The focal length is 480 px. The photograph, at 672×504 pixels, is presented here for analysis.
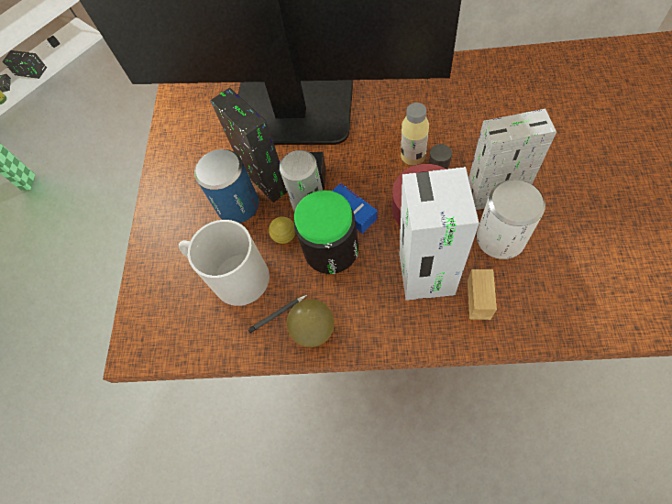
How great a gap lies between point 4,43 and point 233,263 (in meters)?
1.88

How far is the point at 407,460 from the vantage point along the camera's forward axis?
129.2 centimetres

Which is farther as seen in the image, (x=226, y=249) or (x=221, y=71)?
(x=221, y=71)

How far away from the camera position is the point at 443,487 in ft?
4.11

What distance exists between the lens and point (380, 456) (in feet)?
4.27

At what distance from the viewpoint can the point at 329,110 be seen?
0.88 meters

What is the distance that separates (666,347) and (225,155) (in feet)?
2.23

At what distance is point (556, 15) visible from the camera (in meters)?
1.00

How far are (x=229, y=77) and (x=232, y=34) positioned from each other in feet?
0.30

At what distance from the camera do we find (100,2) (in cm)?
72.0

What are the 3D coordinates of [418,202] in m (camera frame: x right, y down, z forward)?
(0.092, -0.056, 0.533)

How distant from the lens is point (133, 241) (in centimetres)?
80.4

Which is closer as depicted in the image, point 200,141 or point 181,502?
point 200,141

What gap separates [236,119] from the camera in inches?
26.33

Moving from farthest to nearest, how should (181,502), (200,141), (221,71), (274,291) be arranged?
(181,502), (200,141), (221,71), (274,291)

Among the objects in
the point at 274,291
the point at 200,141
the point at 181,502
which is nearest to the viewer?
the point at 274,291

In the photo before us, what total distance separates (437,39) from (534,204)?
11.83 inches

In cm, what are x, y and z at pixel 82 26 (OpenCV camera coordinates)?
(-117.9, -105.3, 224.2)

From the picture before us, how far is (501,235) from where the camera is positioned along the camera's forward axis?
66.0cm

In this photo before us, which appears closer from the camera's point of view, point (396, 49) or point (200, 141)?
point (396, 49)

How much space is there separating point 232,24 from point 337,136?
0.24 m

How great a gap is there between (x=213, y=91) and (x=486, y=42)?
606 millimetres

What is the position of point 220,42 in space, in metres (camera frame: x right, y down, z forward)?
(-0.185, -0.336, 0.770)
